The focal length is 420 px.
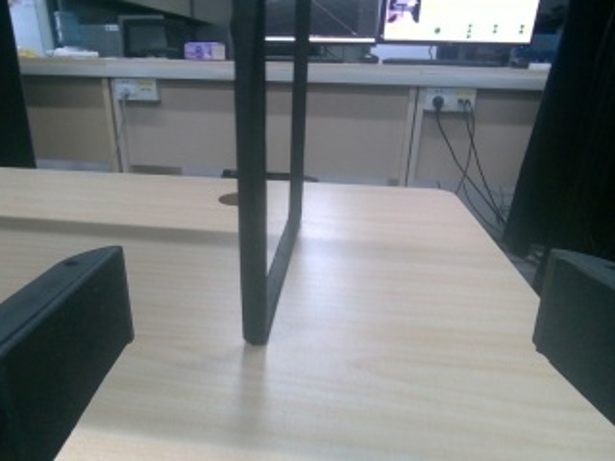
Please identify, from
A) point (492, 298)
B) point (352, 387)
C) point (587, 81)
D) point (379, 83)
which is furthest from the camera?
point (379, 83)

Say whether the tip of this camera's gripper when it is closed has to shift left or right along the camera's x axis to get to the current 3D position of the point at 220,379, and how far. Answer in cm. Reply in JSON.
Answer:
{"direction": "left", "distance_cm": 4.2}

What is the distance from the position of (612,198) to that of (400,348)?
1199 millimetres

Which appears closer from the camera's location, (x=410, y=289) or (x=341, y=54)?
(x=410, y=289)

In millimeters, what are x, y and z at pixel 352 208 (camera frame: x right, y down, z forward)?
(40, -20, 382)

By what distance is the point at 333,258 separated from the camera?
289mm

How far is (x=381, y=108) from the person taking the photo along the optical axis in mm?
1547

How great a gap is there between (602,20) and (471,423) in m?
1.312

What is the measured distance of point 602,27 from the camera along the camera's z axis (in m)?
1.100

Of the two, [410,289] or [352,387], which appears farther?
[410,289]

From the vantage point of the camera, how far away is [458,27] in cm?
170.5

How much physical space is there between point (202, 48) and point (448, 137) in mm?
1030

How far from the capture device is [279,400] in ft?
0.561

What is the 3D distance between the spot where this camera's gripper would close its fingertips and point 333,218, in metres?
0.243

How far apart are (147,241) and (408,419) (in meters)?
0.212

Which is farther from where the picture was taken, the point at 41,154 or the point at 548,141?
the point at 41,154

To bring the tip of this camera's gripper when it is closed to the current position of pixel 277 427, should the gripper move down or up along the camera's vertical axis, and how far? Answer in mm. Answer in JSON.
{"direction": "down", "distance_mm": 68}

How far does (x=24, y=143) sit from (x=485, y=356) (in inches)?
62.43

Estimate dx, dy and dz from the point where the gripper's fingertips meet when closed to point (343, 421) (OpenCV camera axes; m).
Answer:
(0.009, 0.068, 0.051)

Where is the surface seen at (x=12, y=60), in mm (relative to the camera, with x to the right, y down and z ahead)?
(-916, -529, 1257)

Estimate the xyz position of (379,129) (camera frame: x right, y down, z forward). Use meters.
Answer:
(0.267, -0.376, 1.575)

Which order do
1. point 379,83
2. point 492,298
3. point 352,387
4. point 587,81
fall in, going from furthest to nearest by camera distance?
point 379,83 → point 587,81 → point 492,298 → point 352,387

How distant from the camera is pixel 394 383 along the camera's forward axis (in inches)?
7.24

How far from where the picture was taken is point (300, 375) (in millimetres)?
185

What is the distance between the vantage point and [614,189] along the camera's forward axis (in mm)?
1118

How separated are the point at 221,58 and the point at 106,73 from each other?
456mm

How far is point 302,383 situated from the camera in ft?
0.592
